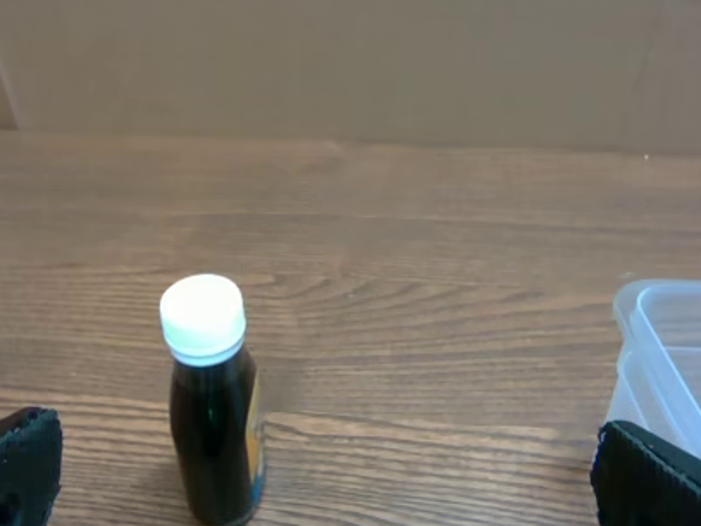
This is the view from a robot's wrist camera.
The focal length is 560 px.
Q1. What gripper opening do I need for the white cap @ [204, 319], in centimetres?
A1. 2.9 centimetres.

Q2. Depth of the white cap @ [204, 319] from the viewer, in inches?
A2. 7.7 inches.

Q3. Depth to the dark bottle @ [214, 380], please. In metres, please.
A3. 0.202 metres.

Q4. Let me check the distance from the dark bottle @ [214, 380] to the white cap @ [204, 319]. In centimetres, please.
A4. 2.4 centimetres.

